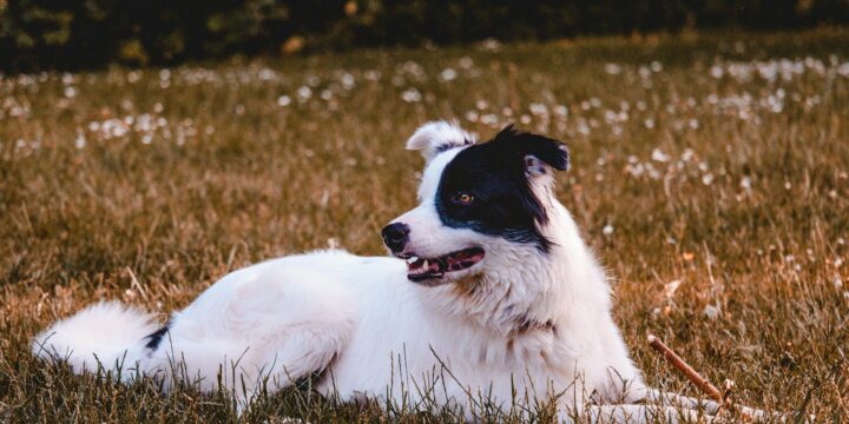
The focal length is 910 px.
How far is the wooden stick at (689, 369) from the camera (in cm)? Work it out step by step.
Edge pixels: (647, 336), (723, 401)
Actual size ≈ 33.0 cm
Size in the image = sqrt((723 - 647)^2 + (401 - 336)^2) = 100 px
Depth = focal length * actual size / size in the image = 910 * 33.0 / 100 = 300.3 cm
